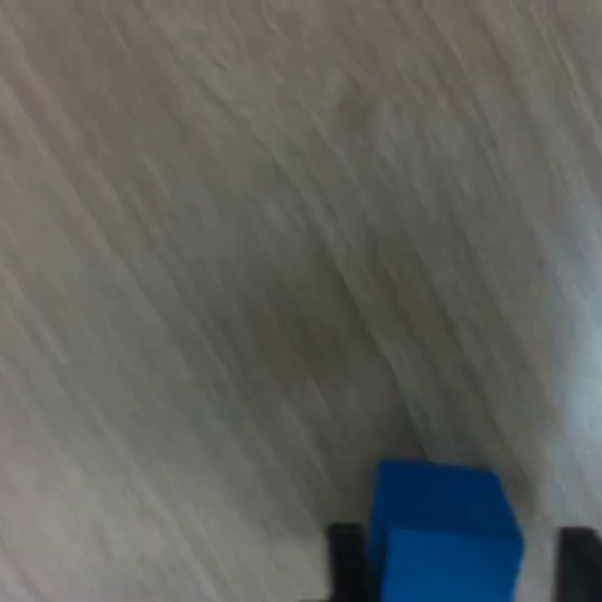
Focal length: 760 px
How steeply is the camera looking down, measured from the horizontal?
72°

